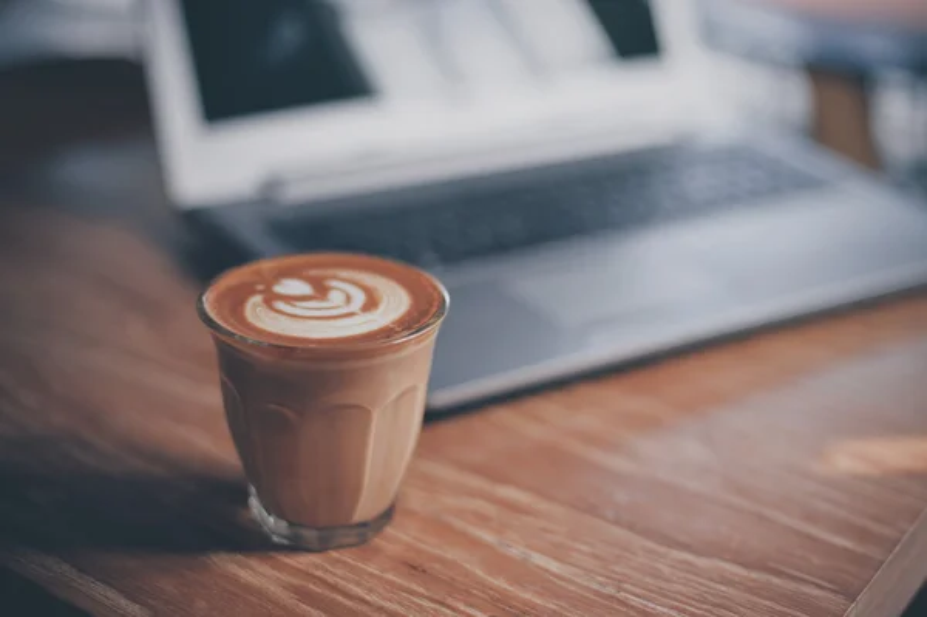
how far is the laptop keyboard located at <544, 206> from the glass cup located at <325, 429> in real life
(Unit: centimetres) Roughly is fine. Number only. 28
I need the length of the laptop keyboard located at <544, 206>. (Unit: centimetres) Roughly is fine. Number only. 27
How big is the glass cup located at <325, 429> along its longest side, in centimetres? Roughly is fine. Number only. 10
